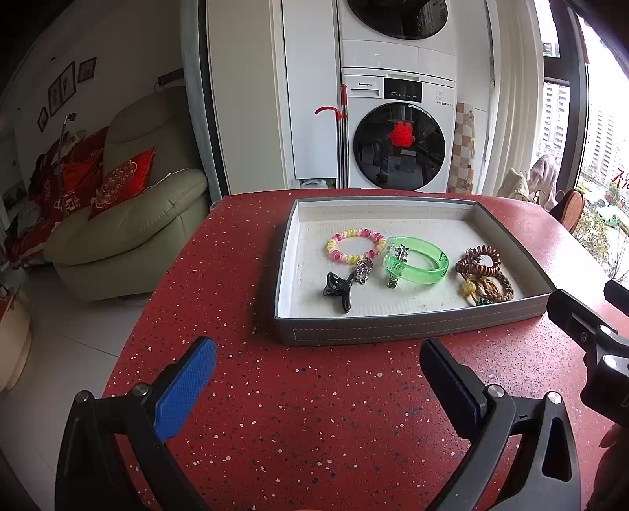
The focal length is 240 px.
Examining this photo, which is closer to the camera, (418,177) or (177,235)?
(177,235)

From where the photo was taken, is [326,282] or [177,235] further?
[177,235]

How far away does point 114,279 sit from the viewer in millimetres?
798

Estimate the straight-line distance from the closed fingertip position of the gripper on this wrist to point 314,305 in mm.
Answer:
95

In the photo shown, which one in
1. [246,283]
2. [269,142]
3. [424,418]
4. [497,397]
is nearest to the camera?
[497,397]

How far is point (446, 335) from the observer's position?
7.42 inches

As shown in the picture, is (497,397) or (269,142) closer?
(497,397)

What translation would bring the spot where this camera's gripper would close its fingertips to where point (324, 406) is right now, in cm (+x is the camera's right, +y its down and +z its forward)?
(0.6, 6.3, 2.2)

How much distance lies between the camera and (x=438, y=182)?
1198mm

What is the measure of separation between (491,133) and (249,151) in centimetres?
144.9

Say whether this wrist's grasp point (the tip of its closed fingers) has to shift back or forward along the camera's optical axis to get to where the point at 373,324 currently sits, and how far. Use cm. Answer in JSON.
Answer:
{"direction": "forward", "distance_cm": 4.1}

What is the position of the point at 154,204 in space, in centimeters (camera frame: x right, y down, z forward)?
(-56.9, -22.5, 69.1)

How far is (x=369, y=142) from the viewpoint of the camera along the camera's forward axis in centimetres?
108.2

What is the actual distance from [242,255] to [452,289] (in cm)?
25.2

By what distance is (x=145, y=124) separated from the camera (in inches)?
38.95

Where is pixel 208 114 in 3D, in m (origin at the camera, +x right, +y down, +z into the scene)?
(-0.447, -0.631, 0.774)

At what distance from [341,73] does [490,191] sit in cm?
98.4

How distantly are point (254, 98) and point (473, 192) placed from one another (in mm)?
1312

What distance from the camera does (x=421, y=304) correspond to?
215 millimetres

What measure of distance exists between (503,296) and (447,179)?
1.313 m

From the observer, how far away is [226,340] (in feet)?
0.663

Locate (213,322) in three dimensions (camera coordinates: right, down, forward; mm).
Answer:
(-102, 53, 219)

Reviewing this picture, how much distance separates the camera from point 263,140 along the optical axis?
2.785ft

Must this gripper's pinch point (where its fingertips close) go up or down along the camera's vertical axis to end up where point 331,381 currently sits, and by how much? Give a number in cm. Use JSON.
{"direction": "down", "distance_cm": 4.9}

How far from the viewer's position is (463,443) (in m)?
0.114

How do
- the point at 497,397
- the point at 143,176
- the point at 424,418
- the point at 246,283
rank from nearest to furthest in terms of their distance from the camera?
the point at 497,397
the point at 424,418
the point at 246,283
the point at 143,176
